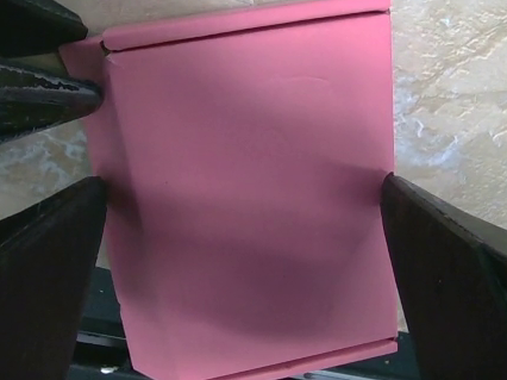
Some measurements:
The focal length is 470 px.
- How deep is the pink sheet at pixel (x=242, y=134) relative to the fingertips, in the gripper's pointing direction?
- Roughly 0.009m.
